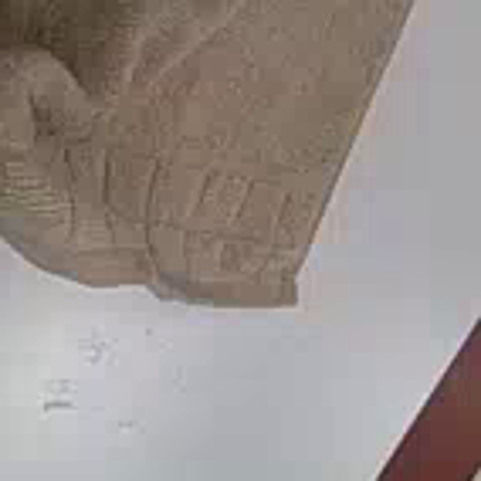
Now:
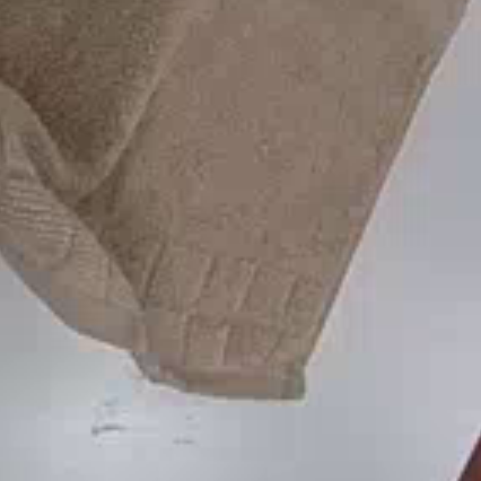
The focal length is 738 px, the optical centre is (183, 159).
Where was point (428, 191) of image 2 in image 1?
[380, 217]
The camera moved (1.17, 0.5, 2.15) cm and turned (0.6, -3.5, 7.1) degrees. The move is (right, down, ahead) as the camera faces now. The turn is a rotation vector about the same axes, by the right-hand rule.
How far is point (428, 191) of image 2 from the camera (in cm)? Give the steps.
In image 1: (380, 217)
Lens distortion: small
With the camera's turn undone = (380, 217) rotated by (-0.6, 3.5, -7.1) degrees = (436, 198)
Shift in x = 436 - 428 = 8 px, too small to triangulate
Depth ≈ 41.1 cm
